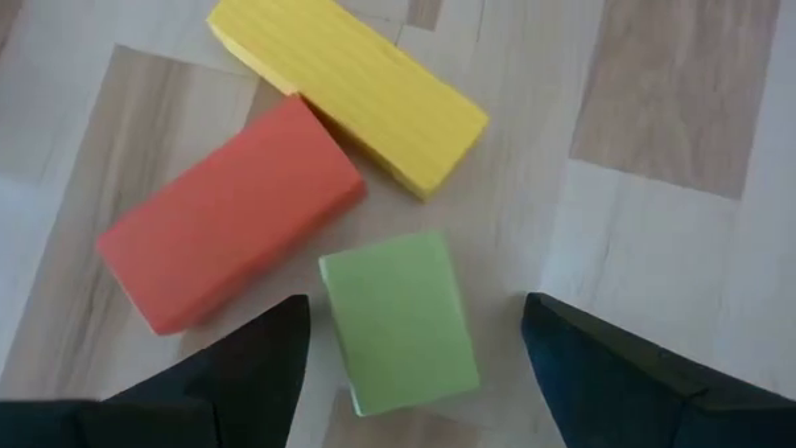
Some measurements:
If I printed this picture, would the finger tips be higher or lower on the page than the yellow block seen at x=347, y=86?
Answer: lower
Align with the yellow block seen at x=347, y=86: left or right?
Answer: left
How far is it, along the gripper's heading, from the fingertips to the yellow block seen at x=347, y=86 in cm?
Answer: 1.5
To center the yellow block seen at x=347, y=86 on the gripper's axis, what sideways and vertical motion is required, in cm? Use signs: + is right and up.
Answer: (-1.8, 5.4)
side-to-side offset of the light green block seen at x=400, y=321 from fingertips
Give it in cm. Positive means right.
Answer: -0.5
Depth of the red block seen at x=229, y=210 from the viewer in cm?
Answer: 10.0
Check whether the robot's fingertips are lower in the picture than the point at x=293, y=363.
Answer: no
